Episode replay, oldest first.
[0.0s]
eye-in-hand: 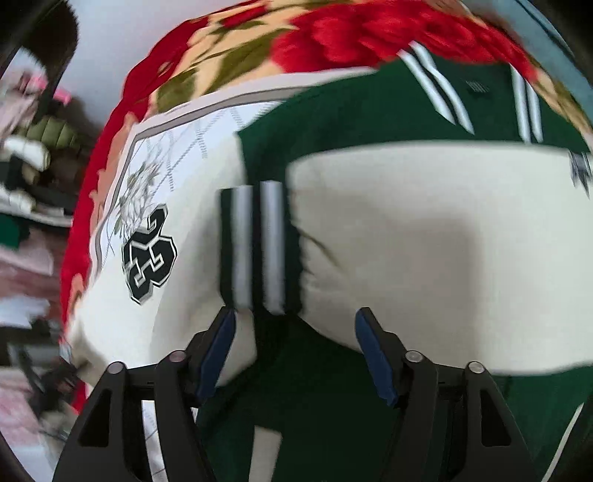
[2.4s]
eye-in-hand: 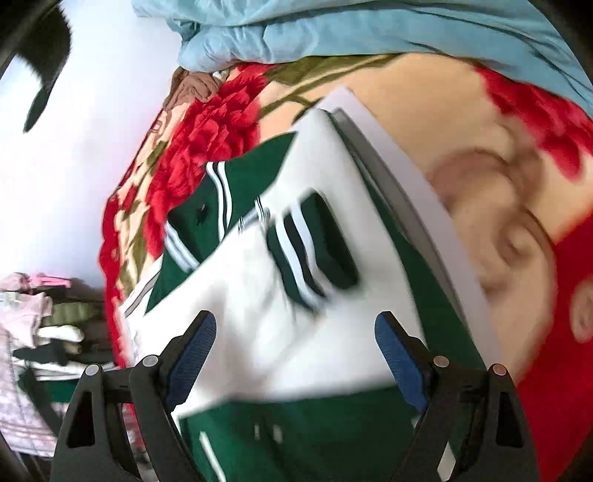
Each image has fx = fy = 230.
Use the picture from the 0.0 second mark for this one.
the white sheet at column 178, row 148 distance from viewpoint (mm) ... 201
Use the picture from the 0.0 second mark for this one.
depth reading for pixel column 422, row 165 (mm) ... 118
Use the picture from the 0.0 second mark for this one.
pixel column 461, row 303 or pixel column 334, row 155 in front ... pixel column 461, row 303
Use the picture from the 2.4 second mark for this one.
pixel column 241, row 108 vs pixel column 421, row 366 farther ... pixel column 241, row 108
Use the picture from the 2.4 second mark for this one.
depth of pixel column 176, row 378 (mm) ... 62
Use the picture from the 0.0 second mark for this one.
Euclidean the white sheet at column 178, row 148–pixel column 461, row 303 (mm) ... 273
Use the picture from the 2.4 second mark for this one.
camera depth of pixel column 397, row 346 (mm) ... 81
